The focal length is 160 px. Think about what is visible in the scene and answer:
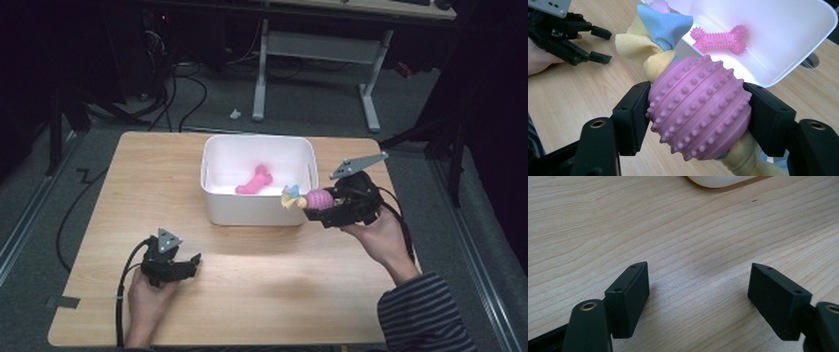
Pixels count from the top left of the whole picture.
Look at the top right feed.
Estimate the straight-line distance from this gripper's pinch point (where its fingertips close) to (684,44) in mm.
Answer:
98

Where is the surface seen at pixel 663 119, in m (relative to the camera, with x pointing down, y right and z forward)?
(0.016, -0.009, 0.078)

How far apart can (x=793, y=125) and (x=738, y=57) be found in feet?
0.955

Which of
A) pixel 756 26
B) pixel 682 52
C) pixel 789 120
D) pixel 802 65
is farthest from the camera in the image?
pixel 802 65

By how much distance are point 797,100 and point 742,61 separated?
0.128m

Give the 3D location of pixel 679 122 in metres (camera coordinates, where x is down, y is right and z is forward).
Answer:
(0.016, -0.002, 0.074)

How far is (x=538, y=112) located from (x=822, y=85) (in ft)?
1.843

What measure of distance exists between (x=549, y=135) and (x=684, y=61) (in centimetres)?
32.9

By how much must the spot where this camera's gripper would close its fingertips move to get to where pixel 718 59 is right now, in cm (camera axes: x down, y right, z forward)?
(-6.8, 6.6, 22.8)

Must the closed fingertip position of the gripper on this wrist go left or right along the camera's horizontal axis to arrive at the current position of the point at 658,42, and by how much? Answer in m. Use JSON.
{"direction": "left", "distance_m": 0.024}

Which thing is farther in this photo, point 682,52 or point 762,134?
point 682,52

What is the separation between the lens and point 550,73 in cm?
33.9

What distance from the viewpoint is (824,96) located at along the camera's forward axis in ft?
1.016

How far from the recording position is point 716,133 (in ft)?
0.240

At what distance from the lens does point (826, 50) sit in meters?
0.354

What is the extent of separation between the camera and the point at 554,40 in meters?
0.273

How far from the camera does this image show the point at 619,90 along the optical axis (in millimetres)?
321

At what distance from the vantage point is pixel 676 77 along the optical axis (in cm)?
7.9

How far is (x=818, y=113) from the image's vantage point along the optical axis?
296 millimetres

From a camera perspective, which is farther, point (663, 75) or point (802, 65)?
point (802, 65)

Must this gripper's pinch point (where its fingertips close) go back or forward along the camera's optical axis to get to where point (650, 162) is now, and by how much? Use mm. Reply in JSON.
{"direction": "forward", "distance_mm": 152}

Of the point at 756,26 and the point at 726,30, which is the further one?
the point at 726,30

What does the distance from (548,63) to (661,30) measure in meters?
0.336

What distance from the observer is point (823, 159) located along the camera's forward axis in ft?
0.158

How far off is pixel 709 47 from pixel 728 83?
0.260 m

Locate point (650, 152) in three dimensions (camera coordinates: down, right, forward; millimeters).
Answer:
(111, -56, 271)

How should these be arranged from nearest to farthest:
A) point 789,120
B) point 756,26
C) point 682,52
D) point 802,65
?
point 789,120 → point 682,52 → point 756,26 → point 802,65
